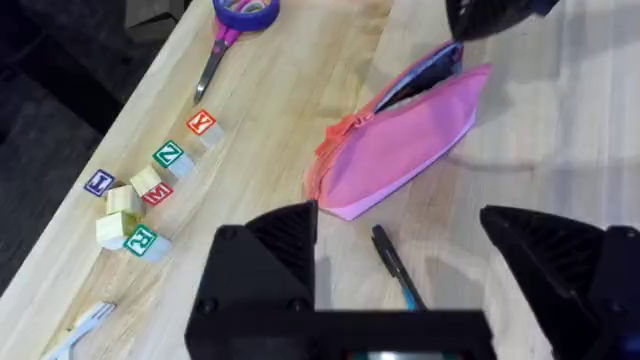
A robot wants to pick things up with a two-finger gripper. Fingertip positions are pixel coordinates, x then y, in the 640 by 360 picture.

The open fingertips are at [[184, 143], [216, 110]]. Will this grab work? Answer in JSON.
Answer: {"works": true}

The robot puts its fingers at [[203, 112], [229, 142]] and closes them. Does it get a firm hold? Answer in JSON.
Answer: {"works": true}

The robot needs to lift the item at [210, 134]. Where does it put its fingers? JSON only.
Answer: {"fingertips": [[192, 146], [223, 120]]}

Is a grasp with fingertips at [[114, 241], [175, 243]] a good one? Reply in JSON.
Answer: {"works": false, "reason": "blocked"}

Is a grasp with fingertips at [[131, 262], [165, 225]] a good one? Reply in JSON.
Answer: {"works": true}

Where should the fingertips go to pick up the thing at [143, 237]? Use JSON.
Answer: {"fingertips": [[148, 224], [158, 268]]}

